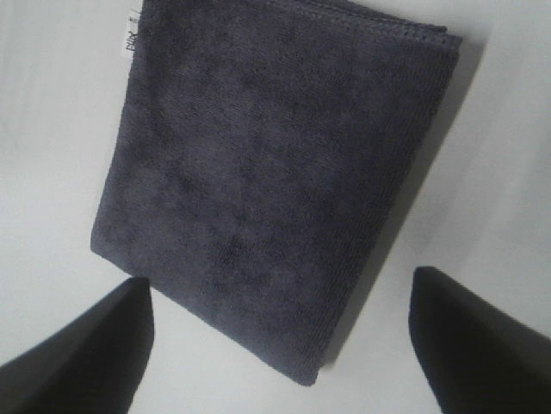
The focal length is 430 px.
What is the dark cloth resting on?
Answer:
The dark cloth is on a plain white surface.
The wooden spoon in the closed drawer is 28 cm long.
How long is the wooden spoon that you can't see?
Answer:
28 cm
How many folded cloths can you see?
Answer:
There is one folded cloth.
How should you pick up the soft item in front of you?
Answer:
Pinch it gently by an edge
Tell me the distance from the viewpoint to the surface at (287,113). [centimetres] Format: JSON
Answer:
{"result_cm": 18.3}
